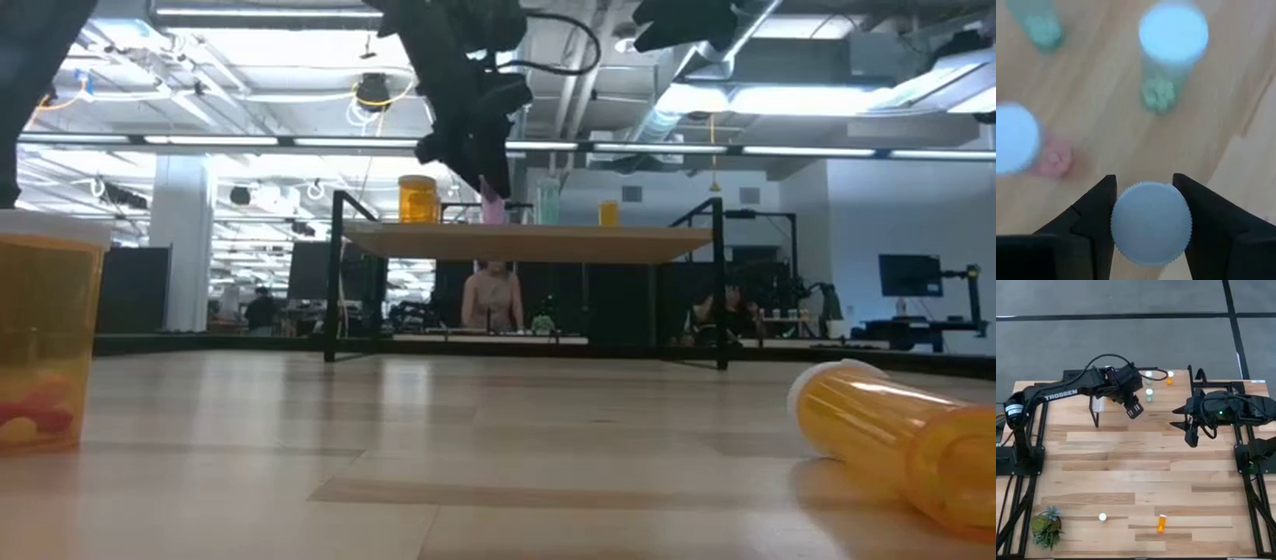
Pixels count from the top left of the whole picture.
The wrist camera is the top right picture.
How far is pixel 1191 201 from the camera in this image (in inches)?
3.27

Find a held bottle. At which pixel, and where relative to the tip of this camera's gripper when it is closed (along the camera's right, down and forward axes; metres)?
(1151, 223), offset (0.001, 0.006, -0.031)

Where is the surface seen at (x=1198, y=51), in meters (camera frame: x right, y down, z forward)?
(0.023, -0.033, 0.095)

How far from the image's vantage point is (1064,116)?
5.97 inches

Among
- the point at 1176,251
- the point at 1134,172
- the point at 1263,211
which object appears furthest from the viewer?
the point at 1263,211

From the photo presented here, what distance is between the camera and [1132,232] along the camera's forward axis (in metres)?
0.078

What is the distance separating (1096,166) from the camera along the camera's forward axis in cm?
14.6

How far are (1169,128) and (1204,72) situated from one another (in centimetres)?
4.2

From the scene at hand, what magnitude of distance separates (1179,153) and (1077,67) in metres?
0.084

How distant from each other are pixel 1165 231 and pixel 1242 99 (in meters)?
0.109

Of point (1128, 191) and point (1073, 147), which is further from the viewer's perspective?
point (1073, 147)

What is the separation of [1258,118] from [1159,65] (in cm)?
25.2

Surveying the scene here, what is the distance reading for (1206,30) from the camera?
9.7 cm

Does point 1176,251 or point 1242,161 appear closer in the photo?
point 1176,251

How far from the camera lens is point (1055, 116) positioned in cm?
15.2

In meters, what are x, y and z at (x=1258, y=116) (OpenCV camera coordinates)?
(0.145, -0.028, 0.308)

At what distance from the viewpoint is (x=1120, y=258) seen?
136mm

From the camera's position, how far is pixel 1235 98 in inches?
6.16
